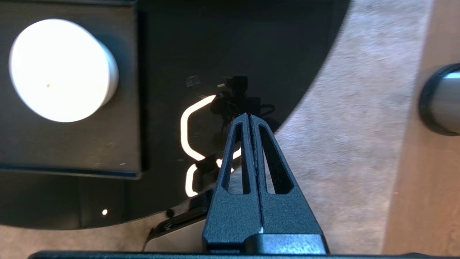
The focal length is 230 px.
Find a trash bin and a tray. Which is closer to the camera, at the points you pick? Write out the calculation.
Trash bin: pixel (442, 99), depth ~ 69.1 cm
Tray: pixel (72, 151), depth ~ 34.7 cm
Depths: 34.7 < 69.1
Answer: tray
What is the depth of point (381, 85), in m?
0.742
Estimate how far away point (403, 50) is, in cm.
72.1
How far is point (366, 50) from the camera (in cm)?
72.5
